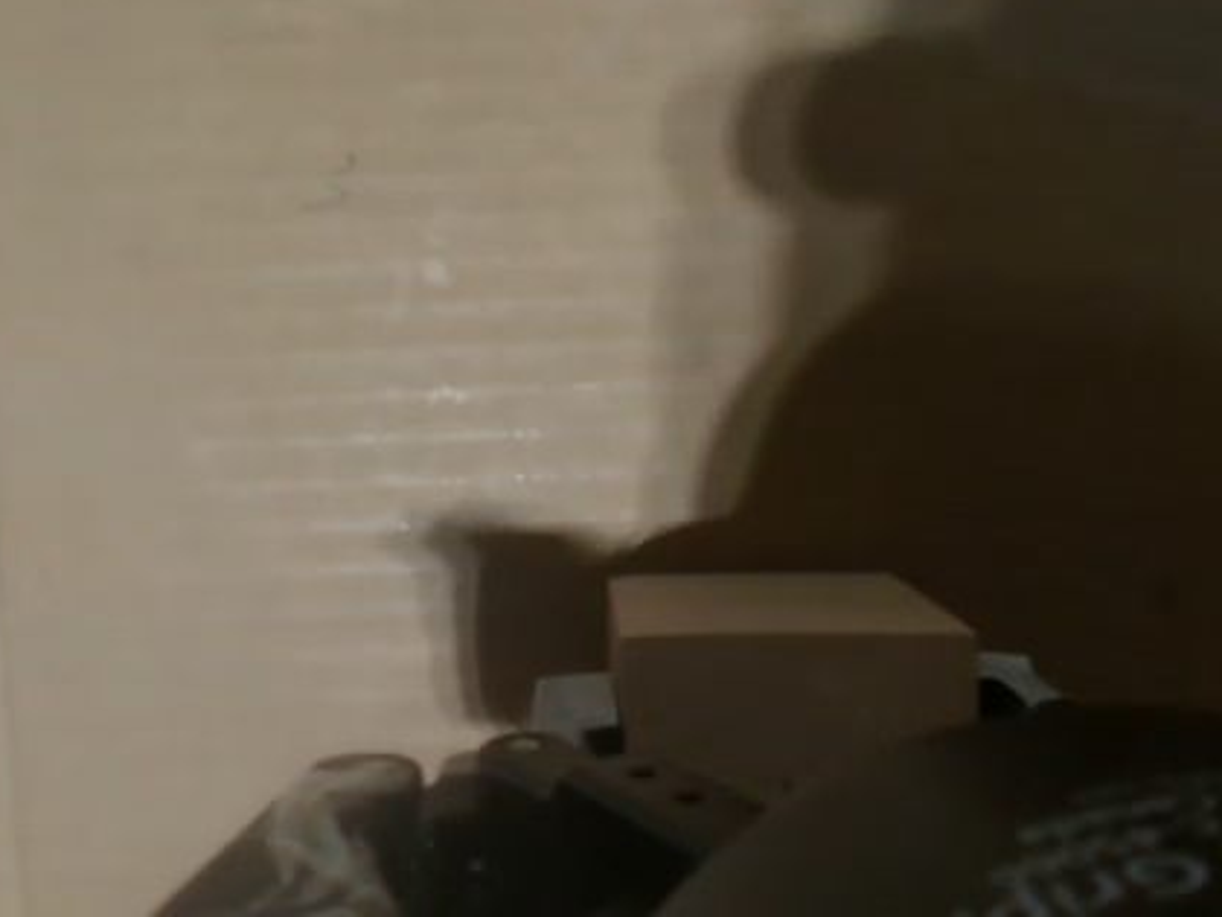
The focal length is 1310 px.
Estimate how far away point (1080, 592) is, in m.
0.238
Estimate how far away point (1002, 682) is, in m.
0.167
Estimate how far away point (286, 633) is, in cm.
24.4
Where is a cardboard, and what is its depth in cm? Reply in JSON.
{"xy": [781, 671], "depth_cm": 16.6}
